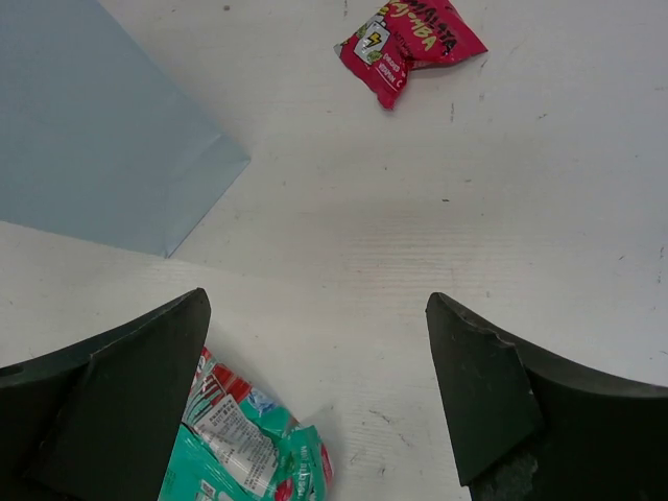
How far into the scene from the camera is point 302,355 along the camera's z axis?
12.08 inches

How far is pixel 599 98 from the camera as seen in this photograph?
0.29 meters

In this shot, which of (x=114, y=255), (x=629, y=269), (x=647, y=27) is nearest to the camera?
(x=629, y=269)

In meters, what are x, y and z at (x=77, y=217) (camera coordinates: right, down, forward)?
(-0.159, -0.024, 0.251)

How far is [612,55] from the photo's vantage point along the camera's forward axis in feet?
0.95

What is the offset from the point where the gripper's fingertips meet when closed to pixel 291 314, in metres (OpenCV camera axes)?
(-0.026, 0.028, 0.164)

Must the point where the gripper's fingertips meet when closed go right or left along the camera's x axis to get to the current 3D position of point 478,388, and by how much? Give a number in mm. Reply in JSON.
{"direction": "right", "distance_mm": 41}

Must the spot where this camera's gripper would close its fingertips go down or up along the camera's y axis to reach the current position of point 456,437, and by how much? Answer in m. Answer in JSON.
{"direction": "down", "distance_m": 0.035}

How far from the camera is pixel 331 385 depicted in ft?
0.98

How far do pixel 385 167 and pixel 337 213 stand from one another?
0.05 m

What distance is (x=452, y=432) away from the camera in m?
0.12

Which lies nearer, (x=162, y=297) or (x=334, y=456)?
(x=334, y=456)

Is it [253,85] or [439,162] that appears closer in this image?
[439,162]

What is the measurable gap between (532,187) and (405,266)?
10.6 centimetres

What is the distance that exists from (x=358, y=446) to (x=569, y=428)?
25.2 centimetres

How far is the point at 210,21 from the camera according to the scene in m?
0.37

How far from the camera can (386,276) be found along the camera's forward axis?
301 millimetres

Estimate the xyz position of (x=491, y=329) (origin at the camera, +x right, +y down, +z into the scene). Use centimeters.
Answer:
(4.1, 1.9, 10.7)

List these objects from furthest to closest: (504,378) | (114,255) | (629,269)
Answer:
(114,255)
(629,269)
(504,378)

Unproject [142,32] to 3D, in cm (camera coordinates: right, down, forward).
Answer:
(-18.4, -21.5, 38.8)

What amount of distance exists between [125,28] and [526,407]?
469 mm

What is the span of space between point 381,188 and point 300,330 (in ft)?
0.41

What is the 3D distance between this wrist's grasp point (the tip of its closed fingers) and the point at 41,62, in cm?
16.2

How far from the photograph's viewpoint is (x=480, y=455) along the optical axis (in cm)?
9.7

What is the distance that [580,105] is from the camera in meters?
0.29

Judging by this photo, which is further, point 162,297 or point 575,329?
point 162,297

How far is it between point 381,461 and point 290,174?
0.23 m
